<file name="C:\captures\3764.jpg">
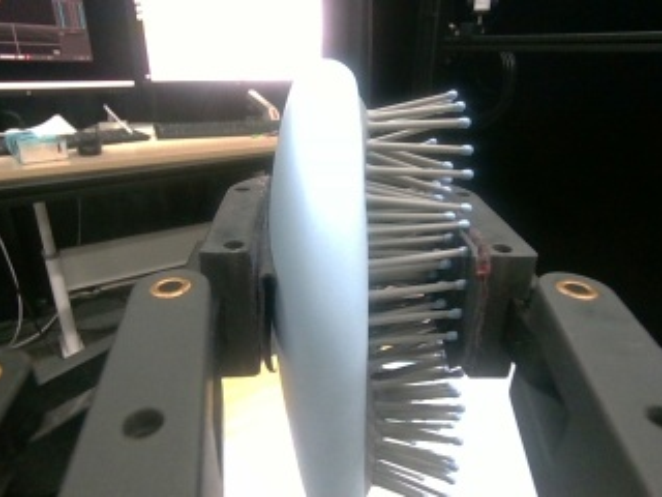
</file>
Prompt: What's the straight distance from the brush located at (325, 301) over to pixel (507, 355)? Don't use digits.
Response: Forty-one millimetres.

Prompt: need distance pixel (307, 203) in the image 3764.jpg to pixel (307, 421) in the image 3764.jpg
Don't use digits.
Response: Forty-one millimetres.

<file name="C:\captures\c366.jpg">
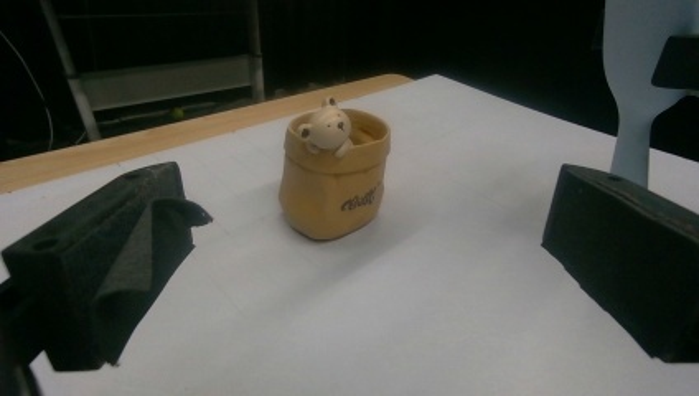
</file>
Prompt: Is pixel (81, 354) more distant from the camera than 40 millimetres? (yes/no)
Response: Yes.

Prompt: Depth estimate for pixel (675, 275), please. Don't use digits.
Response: Sixty-four millimetres.

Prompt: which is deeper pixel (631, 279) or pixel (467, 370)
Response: Pixel (467, 370).

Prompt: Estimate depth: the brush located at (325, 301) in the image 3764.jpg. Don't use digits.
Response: Seventy-nine millimetres.

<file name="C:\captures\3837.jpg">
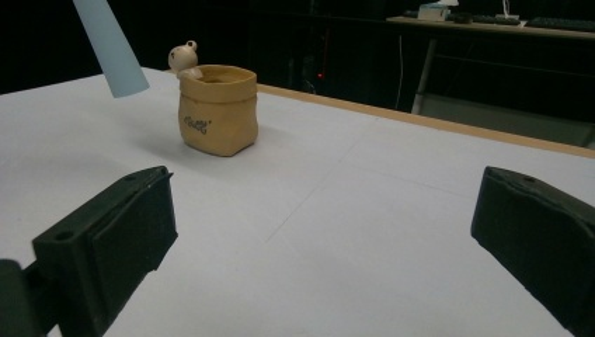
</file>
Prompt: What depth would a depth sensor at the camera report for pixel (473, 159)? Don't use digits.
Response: Three hundred forty-one millimetres.

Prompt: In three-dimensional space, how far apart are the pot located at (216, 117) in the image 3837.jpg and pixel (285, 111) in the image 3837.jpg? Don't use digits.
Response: One hundred fifty-eight millimetres.

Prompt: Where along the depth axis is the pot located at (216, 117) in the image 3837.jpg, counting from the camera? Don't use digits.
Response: Two hundred ninety-five millimetres.

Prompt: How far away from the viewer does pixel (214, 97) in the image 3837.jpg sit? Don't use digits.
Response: Two hundred eighty-six millimetres.

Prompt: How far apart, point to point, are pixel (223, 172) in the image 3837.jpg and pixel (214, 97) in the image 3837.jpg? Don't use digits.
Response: Seventy-one millimetres.

